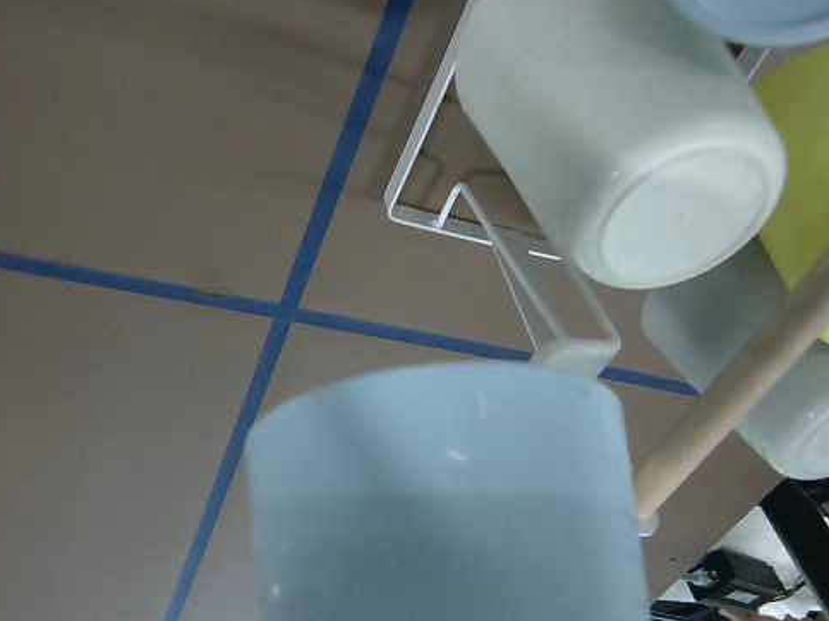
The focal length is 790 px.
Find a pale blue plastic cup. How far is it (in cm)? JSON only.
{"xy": [445, 565], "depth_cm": 9.7}
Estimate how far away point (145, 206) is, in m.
0.36
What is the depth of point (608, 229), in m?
0.20
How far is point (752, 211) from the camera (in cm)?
20.1
